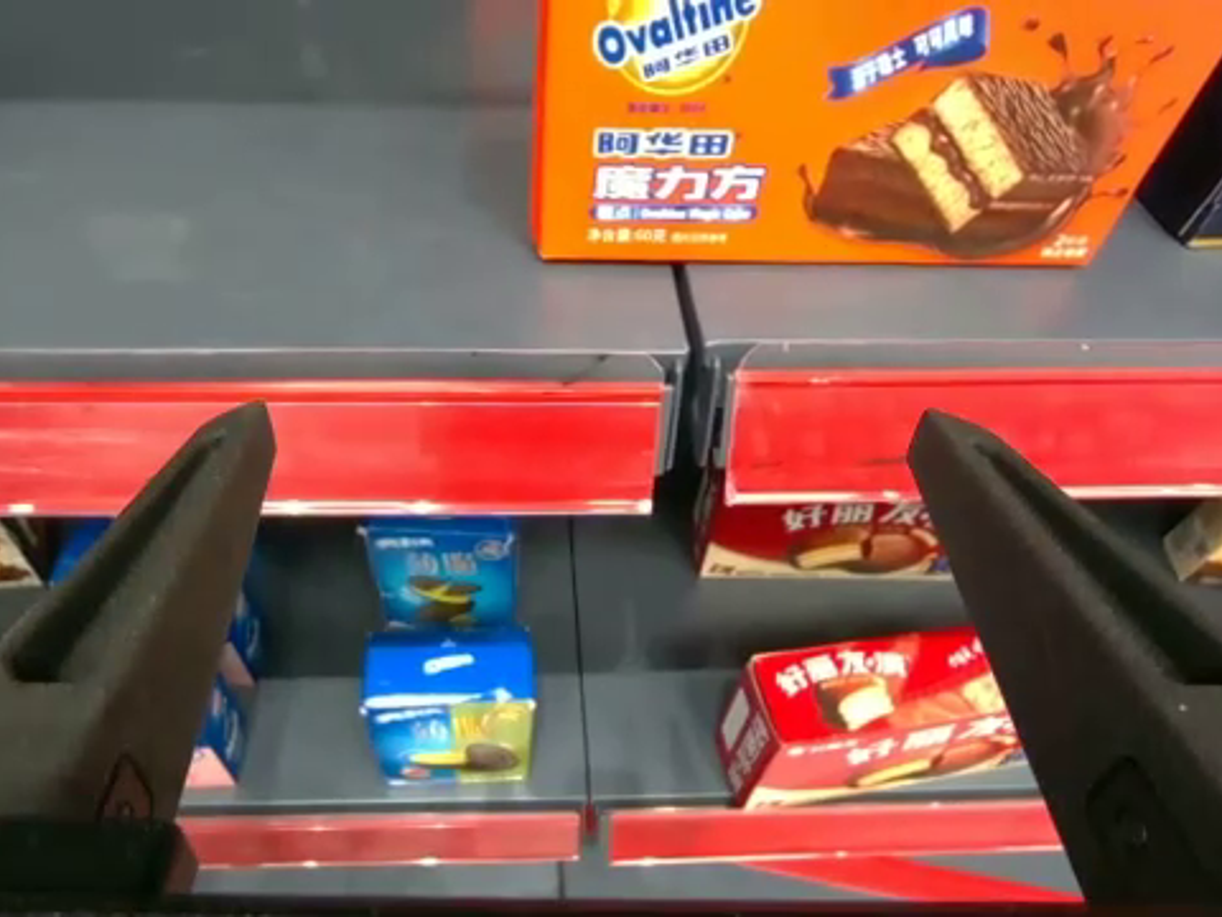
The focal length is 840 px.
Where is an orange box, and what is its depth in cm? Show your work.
Location: (849, 128)
Opposite edges: (535, 133), (1169, 133)
Span in pixels = 1169 - 535 = 634 px
Real span ≈ 17.9 cm
Depth = focal length × real span / span in pixels = 840 × 17.9 / 634 = 23.7 cm
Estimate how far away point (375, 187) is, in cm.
29.0
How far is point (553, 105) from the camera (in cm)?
22.6
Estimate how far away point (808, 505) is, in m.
0.614
